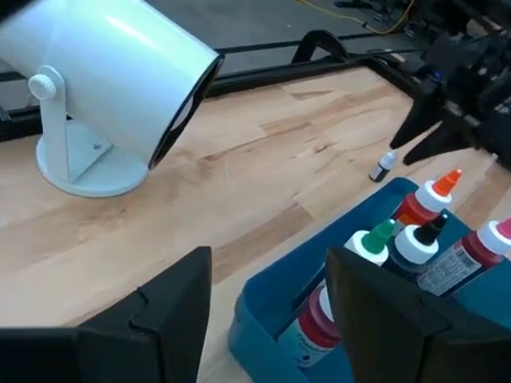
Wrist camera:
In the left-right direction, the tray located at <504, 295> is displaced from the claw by 24.5 cm right.
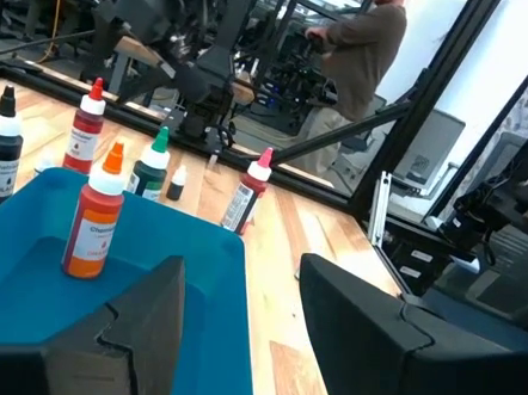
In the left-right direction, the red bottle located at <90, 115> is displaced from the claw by 15.2 cm left.
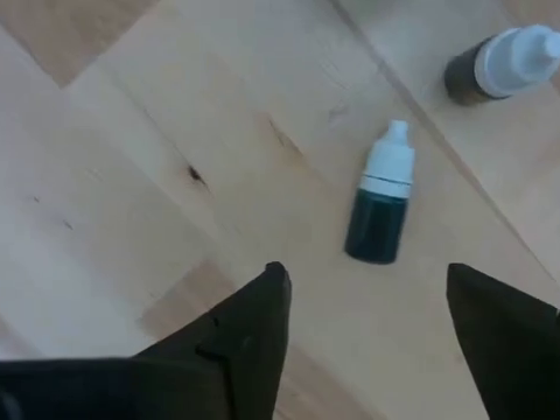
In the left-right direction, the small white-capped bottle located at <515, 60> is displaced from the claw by 3.6 cm right.
